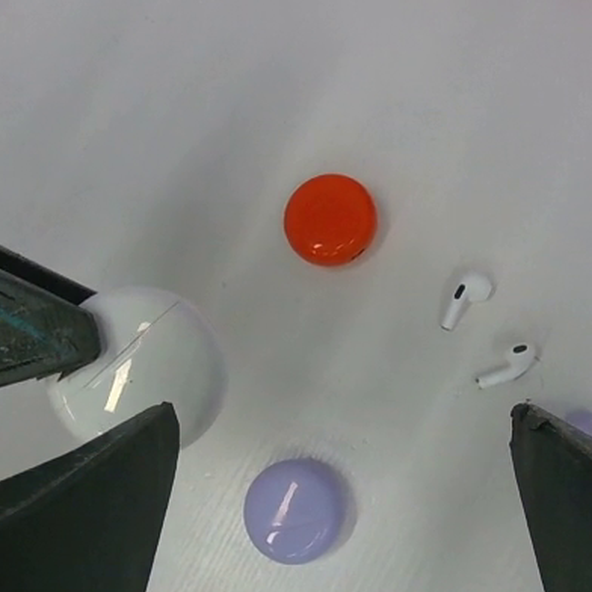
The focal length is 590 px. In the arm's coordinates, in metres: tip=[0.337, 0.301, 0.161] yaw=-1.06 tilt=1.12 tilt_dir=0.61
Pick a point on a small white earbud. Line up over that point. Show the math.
Small white earbud: pixel (520, 358)
Going straight down, the gripper lands at: (402, 447)
Offset right in the image ≈ 0.057 m
Offset up in the image ≈ 0.040 m
Image right, in the arm's axes = (cos(yaw), sin(yaw)) = (cos(-1.06), sin(-1.06)) = (0.489, -0.872)
Image up, in the arm's axes = (-sin(yaw), cos(yaw)) = (0.872, 0.489)
Move = offset right × image right + offset up × image up = 0.057 × (0.489, -0.872) + 0.040 × (0.872, 0.489) = (0.063, -0.030) m
Goal = tip + move = (0.337, 0.301) + (0.063, -0.030) = (0.400, 0.271) m
Length of the move = √(0.063² + (-0.030)²) = 0.070 m
Lined up already (within 0.02 m)? 0.070 ≥ 0.02, so no
